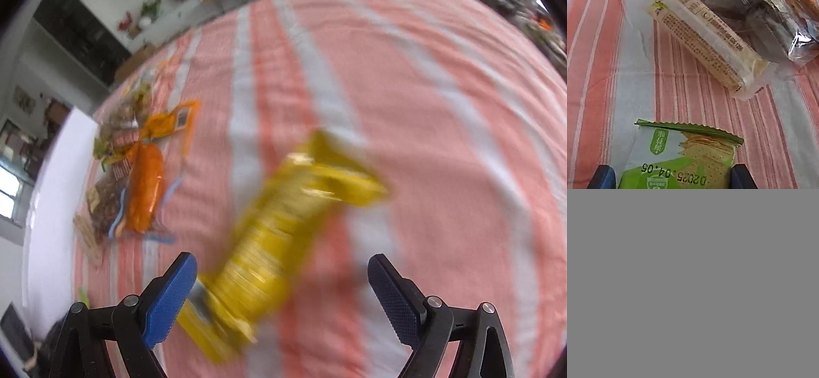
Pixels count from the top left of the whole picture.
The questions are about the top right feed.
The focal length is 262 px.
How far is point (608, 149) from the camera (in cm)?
14.6
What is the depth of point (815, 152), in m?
0.162
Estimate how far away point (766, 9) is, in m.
0.193
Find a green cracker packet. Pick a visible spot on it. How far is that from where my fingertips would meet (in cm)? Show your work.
Where the fingertips would meet: pixel (670, 171), depth ≈ 13.1 cm
Green cracker packet: pixel (677, 176), depth ≈ 10.4 cm
Ahead = object depth - fingertip depth = 10.4 - 13.1 = -2.7 cm
Right of the fingertips ≈ 0.3 cm
Down from the fingertips ≈ -0.5 cm
Distance = √(ahead² + right² + down²) = √((-2.7)² + 0.3² + (-0.5)²) = 2.8 cm
